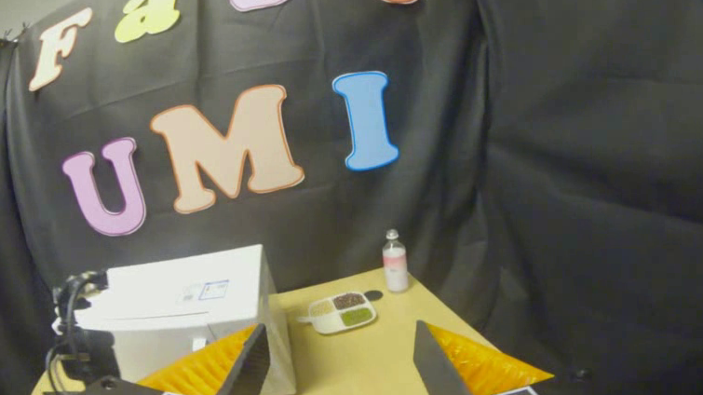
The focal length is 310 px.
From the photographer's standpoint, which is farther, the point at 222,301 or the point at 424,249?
the point at 424,249

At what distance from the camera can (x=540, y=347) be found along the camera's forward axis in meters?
0.787

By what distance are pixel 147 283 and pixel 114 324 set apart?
0.490 ft

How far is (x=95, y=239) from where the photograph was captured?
2.117 feet

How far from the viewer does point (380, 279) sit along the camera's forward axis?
0.844m

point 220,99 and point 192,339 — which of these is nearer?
point 192,339

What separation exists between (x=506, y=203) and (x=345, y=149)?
1.774 feet

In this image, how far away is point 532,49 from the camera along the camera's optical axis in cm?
65.2

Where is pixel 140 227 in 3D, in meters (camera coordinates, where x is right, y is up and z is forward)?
(-0.596, -0.094, 0.685)

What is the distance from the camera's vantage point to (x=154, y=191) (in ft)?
2.222

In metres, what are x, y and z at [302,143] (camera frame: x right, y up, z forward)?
(-0.127, 0.161, 0.758)

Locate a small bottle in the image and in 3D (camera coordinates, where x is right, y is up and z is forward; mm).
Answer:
(396, 261), at (114, -181, 730)

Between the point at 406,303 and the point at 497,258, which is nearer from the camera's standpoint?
the point at 406,303

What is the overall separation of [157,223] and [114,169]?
0.727 feet

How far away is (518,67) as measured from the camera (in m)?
0.717

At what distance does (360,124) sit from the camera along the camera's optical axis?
78.7 centimetres

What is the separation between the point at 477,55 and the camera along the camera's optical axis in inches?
31.80

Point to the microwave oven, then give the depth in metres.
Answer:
[181, 308], 0.378 metres

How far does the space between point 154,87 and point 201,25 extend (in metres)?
0.234
